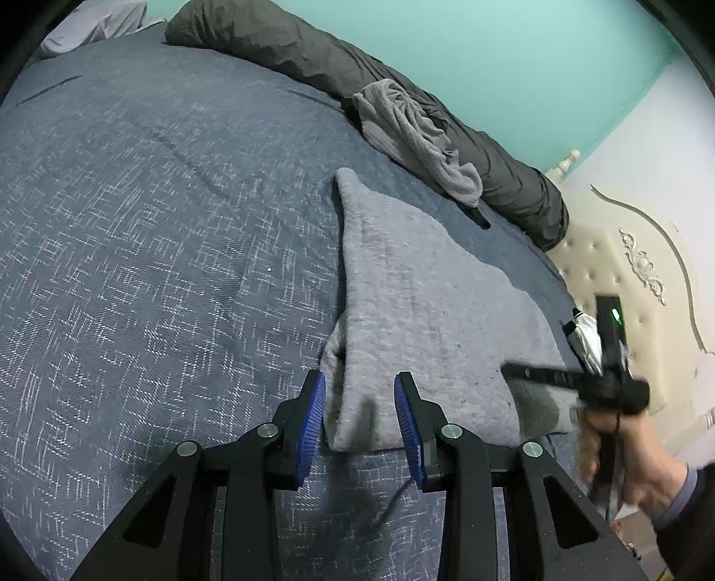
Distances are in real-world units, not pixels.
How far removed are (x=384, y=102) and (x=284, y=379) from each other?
573mm

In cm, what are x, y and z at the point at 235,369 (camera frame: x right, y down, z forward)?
(-6.4, 3.5, 13.1)

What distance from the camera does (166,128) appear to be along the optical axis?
19.4 cm

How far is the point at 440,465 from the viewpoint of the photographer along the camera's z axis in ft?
0.220

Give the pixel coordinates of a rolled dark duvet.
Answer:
(312, 58)

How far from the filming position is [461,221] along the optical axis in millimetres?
572

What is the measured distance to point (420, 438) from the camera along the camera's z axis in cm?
7.6

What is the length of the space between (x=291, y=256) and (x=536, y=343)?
396 millimetres

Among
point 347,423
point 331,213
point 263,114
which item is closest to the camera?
point 347,423

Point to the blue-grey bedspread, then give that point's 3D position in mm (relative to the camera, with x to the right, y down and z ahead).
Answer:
[133,223], at (-147, -52, 130)

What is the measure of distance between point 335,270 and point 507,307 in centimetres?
29.6

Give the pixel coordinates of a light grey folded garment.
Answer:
(402,313)

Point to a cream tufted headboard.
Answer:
(626, 267)

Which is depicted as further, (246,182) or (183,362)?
(246,182)

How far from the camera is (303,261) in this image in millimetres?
207

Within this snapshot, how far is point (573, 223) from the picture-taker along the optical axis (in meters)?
0.914

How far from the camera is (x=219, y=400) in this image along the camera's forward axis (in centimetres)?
11.6

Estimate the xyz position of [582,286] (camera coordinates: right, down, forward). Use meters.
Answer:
(0.925, -0.067, 0.845)

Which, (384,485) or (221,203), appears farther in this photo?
(221,203)

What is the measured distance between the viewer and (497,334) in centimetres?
29.5

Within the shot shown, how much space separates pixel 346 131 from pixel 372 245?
0.409 m
